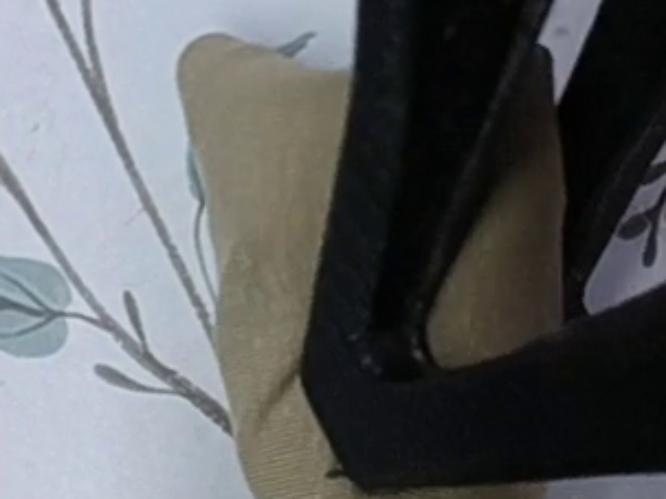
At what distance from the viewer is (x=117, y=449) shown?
106 mm

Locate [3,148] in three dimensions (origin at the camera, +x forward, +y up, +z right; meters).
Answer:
(0.103, 0.014, -0.049)

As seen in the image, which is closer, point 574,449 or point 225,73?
point 574,449

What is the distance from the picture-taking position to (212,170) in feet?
0.312

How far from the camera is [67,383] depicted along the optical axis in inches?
4.14

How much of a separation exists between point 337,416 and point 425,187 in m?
0.025

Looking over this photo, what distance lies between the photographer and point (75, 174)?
0.104m

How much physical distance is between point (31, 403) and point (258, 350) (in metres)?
0.044

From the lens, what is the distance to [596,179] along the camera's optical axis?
0.286ft

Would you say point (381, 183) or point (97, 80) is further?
point (97, 80)

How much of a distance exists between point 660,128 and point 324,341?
0.049 metres

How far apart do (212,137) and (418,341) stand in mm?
41

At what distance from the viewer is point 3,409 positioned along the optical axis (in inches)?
4.14

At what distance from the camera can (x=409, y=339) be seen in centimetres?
7.0

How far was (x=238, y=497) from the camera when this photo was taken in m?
0.106

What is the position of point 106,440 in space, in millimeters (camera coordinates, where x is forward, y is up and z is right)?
(106, -29, -33)

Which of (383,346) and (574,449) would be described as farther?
(383,346)

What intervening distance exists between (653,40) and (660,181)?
32mm

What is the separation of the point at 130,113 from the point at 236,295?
0.111 ft

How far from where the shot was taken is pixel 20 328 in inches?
4.12

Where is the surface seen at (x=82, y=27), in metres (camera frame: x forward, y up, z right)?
(0.103, 0.031, -0.037)

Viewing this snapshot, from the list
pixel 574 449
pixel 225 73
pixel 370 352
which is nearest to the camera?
pixel 574 449

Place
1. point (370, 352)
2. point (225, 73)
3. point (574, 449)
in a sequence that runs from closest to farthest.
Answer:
1. point (574, 449)
2. point (370, 352)
3. point (225, 73)
